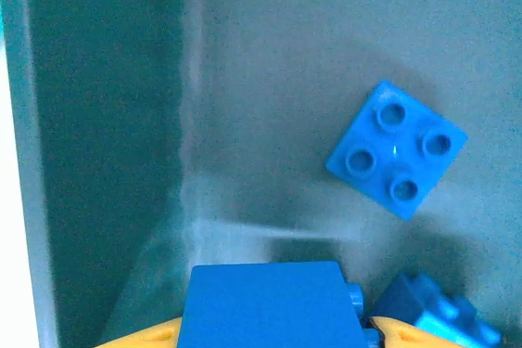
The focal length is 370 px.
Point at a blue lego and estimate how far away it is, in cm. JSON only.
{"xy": [398, 148], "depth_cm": 11.0}
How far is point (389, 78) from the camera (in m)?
0.12
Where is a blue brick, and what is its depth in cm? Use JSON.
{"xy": [416, 302], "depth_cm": 11.7}
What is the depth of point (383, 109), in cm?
10.9
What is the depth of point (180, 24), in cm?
11.9
